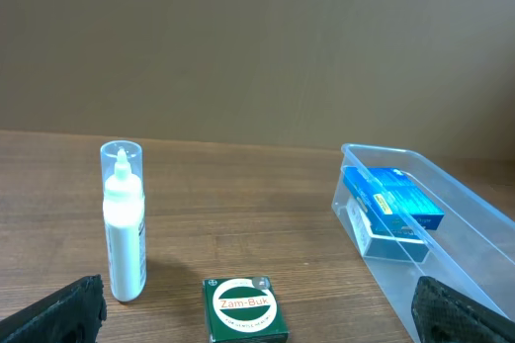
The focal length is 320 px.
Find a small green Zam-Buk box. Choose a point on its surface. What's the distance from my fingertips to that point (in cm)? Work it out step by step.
Where the fingertips would meet: pixel (258, 292), depth ≈ 9.5 cm
Small green Zam-Buk box: pixel (247, 330), depth ≈ 25.6 cm
Ahead = object depth - fingertip depth = 25.6 - 9.5 = 16.1 cm
Right of the fingertips ≈ -1.0 cm
Down from the fingertips ≈ 8.8 cm
Straight-line distance = sqrt(ahead^2 + right^2 + down^2) = sqrt(16.1^2 + (-1.0)^2 + 8.8^2) = 18.4 cm
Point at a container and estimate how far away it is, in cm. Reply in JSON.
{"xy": [489, 260], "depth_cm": 35.7}
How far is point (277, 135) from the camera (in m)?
0.65
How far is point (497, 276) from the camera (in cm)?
34.9
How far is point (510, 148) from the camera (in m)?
0.83
